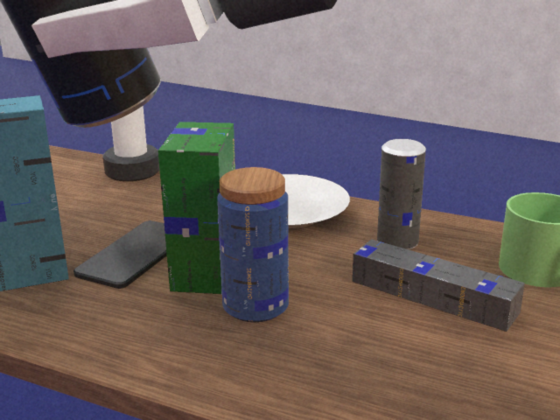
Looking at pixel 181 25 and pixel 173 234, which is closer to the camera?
pixel 181 25

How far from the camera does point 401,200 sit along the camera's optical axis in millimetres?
890

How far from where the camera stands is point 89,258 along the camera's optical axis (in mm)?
897

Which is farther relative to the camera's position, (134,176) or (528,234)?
(134,176)

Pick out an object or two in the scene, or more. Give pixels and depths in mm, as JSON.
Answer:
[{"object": "phone", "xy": [126, 256], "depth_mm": 900}, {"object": "box", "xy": [194, 202], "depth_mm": 788}]

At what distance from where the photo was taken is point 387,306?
0.807m

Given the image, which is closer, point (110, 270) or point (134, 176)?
point (110, 270)

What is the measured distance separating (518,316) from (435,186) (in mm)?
2745

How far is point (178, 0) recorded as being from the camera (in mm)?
343

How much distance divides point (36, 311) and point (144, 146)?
16.20 inches

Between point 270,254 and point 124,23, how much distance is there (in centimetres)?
41.2

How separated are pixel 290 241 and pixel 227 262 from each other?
0.684ft

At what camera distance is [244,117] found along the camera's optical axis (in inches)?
176.94

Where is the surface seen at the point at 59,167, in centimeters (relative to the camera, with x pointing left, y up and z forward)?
(36.2, 7.0, 120.0)

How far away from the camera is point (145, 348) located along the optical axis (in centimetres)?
73.9

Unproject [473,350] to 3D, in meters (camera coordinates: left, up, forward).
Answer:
(-0.194, -0.140, 0.731)

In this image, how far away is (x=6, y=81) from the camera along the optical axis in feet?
17.492

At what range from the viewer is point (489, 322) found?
767 millimetres
